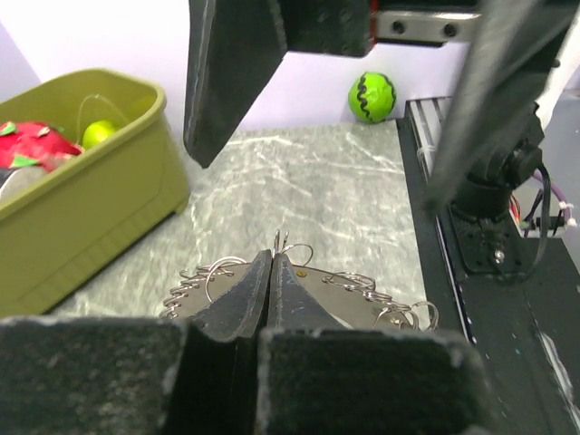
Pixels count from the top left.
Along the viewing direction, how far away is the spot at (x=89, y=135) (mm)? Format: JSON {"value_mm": 577}
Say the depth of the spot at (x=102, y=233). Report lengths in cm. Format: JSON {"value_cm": 44.1}
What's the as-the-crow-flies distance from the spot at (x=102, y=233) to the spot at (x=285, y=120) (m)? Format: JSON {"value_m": 0.412}
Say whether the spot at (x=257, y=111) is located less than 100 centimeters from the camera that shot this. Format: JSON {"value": true}
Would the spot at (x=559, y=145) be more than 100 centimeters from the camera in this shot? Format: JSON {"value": false}
